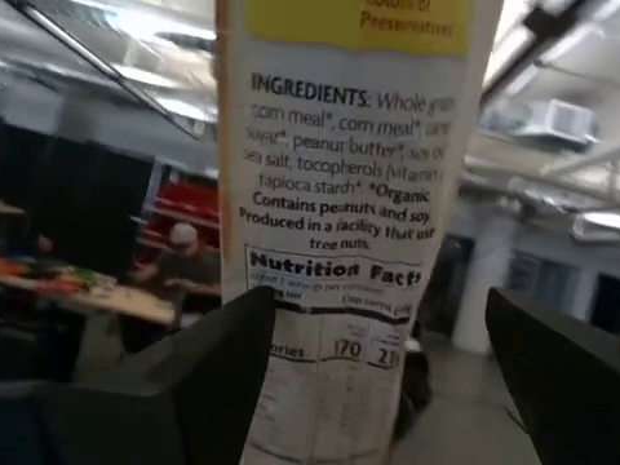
Relative to the camera, is the surface at (x=283, y=246) farther off than the surface at (x=612, y=69)?
Answer:
no
Kindly provide the distance between the surface at (x=571, y=246) and the surface at (x=589, y=252).
Answer:
0.22m
Is the surface at (x=71, y=217) nearer the camera than the surface at (x=468, y=375), or is it the reverse?
Answer:
the surface at (x=71, y=217)
Tell me the distance from the camera to the surface at (x=589, y=252).
Answer:
4.61m
Estimate how far from the lens the surface at (x=109, y=333) is.
Answer:
4.13m
